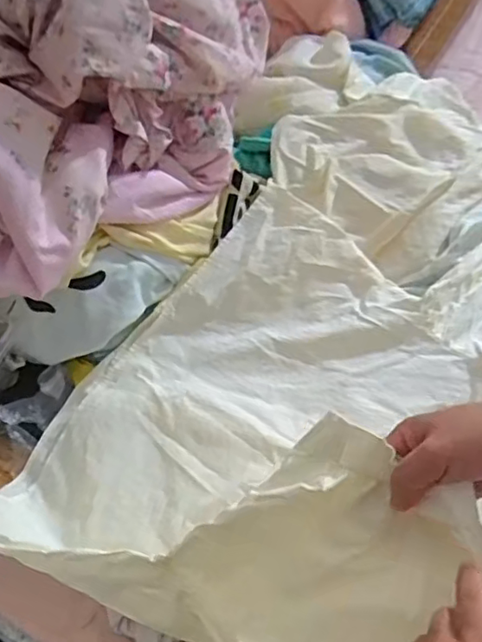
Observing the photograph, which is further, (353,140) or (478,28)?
(478,28)

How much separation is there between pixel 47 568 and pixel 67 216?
12.36 inches

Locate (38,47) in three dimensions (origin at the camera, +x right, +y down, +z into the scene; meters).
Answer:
(-0.175, -0.226, 0.517)

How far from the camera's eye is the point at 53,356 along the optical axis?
593 mm

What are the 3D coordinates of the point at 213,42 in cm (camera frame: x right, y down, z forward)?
(-3.2, -24.6, 58.5)

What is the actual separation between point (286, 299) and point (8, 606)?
42.3cm

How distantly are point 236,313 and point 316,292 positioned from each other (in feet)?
0.28

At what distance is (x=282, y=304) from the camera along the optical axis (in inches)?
25.15

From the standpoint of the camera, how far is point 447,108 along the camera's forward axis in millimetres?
771

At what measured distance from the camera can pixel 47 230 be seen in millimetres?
517

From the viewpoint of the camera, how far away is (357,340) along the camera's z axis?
1.965 ft

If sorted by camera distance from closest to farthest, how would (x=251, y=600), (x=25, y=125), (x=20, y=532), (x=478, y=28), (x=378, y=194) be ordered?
(x=251, y=600) → (x=20, y=532) → (x=25, y=125) → (x=378, y=194) → (x=478, y=28)

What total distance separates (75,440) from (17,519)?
10.1 centimetres

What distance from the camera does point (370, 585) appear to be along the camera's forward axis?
41.1 centimetres

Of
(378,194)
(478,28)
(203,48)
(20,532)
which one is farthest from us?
(478,28)

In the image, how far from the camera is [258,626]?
413mm

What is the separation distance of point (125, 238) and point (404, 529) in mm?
374

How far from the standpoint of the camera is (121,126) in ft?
1.83

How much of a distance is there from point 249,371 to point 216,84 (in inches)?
10.81

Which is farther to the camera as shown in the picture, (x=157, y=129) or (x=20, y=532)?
(x=157, y=129)

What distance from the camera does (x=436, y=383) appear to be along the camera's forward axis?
0.56 metres

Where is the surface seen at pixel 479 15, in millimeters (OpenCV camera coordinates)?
(366, -469, 1098)

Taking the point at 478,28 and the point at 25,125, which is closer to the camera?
the point at 25,125
